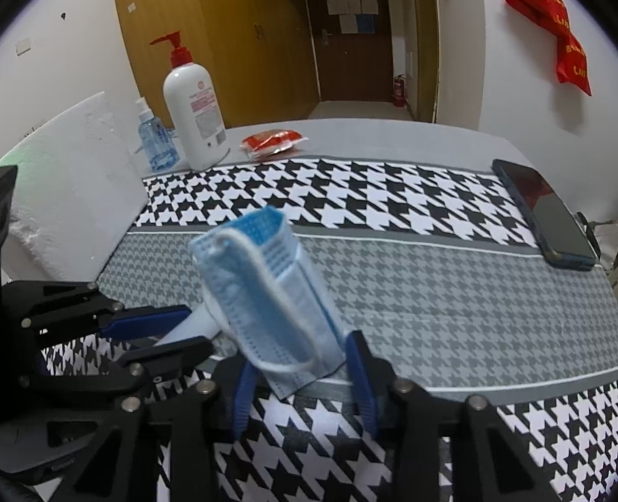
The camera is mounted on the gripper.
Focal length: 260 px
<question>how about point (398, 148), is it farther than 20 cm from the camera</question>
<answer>yes</answer>
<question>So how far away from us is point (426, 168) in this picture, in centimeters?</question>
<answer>25.4 cm</answer>
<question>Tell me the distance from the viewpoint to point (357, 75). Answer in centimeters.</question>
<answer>294.0 cm</answer>
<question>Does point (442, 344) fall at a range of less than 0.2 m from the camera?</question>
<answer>yes</answer>
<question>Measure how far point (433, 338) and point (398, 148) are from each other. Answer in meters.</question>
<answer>0.244 m</answer>
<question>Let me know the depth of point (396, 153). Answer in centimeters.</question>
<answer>28.1 cm</answer>
